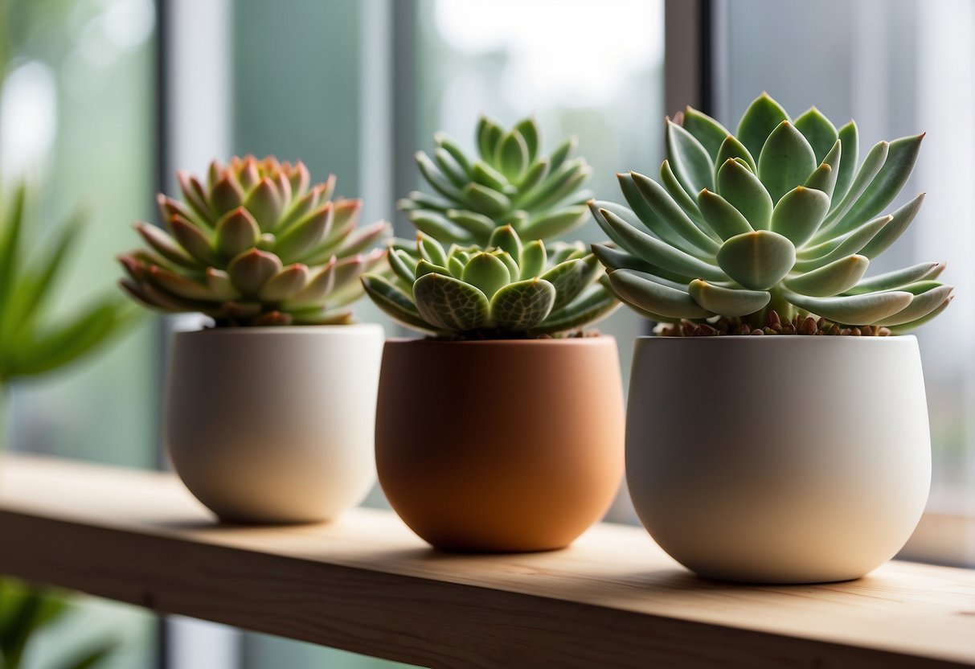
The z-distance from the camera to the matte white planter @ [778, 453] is 0.516m.
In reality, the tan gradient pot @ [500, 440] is 0.091m wide.
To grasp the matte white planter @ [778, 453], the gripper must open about 0.099m.
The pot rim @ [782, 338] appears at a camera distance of 0.520m.
